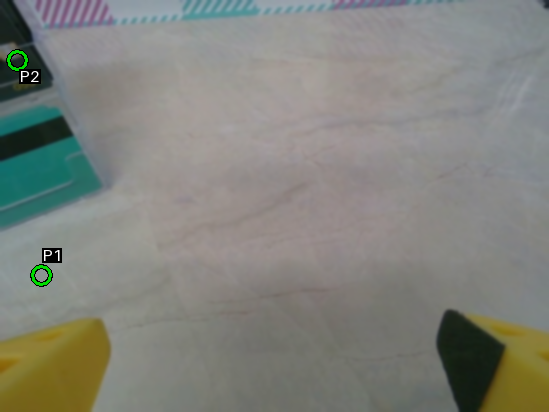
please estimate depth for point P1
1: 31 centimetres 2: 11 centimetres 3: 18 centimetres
3
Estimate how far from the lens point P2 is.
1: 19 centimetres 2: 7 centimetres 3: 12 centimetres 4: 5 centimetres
1
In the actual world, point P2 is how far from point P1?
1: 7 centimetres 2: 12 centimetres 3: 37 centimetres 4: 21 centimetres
2
